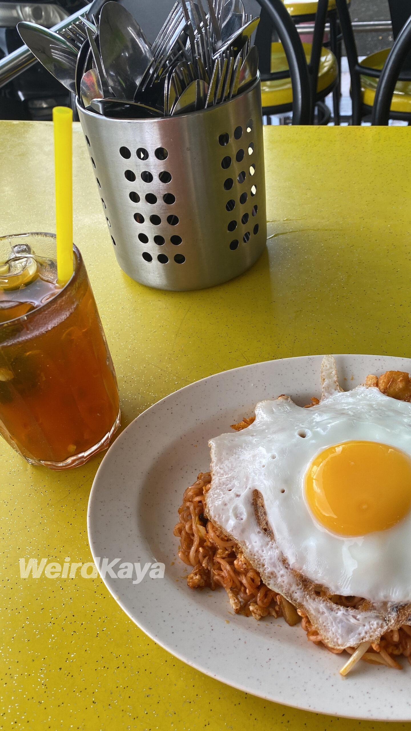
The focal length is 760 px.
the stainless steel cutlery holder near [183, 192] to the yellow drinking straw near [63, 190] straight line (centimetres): 16.6
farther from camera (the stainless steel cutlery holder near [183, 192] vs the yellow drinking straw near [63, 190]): stainless steel cutlery holder
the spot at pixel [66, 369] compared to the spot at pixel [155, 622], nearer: spot at pixel [155, 622]
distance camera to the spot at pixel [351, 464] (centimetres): 46.1
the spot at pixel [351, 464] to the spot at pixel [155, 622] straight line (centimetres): 14.8
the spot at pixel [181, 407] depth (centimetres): 52.3
